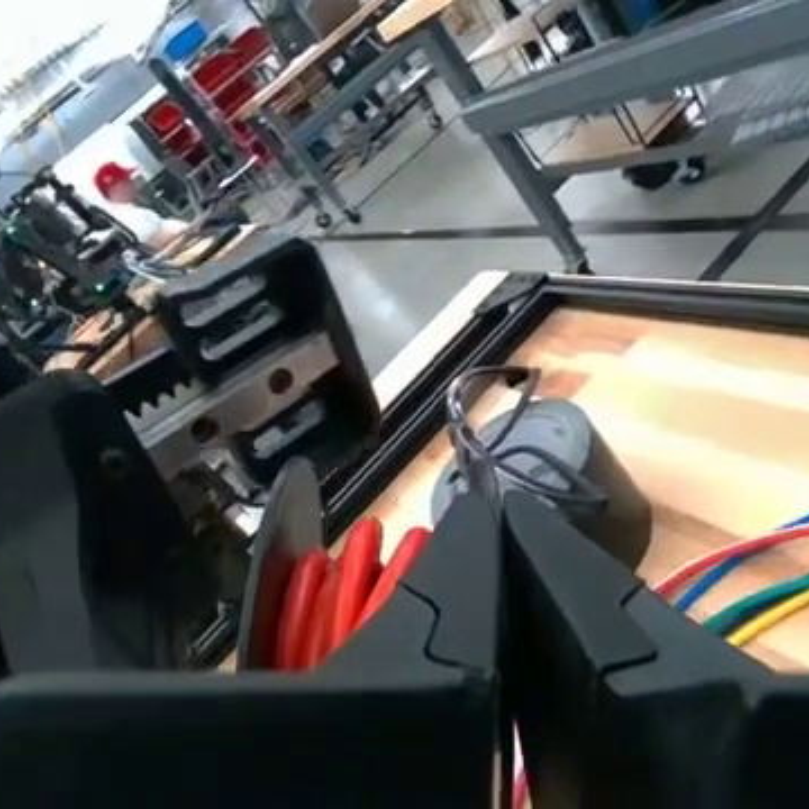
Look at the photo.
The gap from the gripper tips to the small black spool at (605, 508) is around twenty-six centimetres.
